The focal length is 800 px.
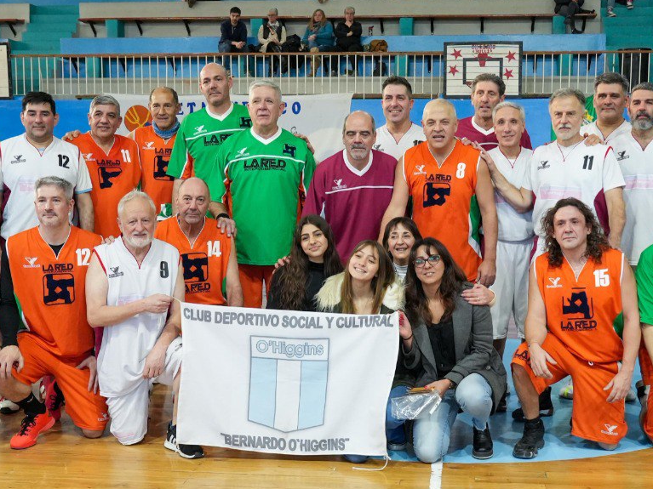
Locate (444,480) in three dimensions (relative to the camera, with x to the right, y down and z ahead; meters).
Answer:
(0.60, 1.19, 3.99)

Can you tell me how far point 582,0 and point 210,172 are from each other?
1420 cm

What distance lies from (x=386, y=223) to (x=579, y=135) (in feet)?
4.49

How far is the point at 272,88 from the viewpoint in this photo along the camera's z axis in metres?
5.28

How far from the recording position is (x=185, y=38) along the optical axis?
18.0 metres

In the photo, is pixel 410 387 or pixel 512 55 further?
pixel 512 55

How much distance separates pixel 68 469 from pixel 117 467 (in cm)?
25

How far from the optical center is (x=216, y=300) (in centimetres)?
513

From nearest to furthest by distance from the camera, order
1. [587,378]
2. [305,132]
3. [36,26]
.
[587,378]
[305,132]
[36,26]

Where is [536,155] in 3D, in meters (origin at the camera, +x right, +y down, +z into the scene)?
(1.36, -0.58, 5.04)

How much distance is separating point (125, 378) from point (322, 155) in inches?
288

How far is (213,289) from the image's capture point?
510 centimetres

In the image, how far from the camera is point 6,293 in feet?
15.6

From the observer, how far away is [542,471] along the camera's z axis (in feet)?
13.5

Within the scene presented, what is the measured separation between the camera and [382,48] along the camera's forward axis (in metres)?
15.9

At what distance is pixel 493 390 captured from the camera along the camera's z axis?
172 inches

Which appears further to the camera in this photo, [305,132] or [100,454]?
[305,132]

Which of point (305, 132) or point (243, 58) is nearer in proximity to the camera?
point (305, 132)

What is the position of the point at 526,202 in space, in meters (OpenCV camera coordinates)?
(1.27, -0.27, 4.98)

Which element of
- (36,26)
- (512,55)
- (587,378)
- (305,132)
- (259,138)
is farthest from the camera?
(36,26)

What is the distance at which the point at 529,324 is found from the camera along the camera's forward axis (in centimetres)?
443

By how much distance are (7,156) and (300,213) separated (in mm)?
1990

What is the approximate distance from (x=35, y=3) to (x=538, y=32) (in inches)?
497
